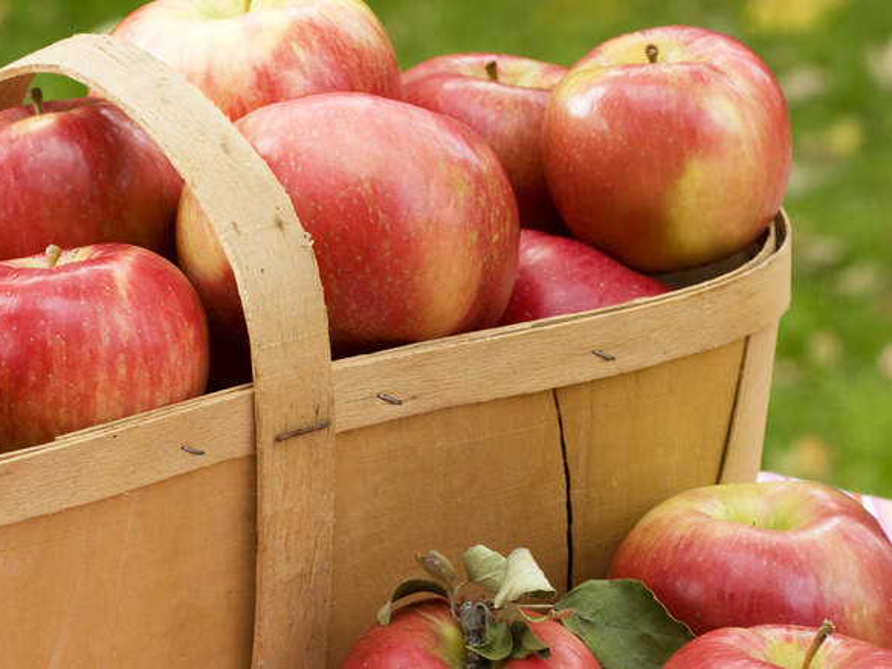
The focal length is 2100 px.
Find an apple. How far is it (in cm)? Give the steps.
Location: (376, 219)
Opposite edges: (184, 191), (517, 243)
Size in the image = √((517 − 184)² + (243 − 191)²) = 337 px
Real size ≈ 8.8 cm
Distance = focal length × real size / size in the image = 2100 × 8.8 / 337 = 54.8 cm
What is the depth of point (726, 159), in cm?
59.7
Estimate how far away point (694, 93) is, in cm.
59.5
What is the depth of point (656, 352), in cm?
57.4
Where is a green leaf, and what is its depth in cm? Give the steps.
Location: (408, 591)
Opposite edges: (376, 616), (437, 582)
Size in the image = √((437 − 376)² + (616 − 582)²) = 70 px
Real size ≈ 1.7 cm
Distance = focal length × real size / size in the image = 2100 × 1.7 / 70 = 51.0 cm
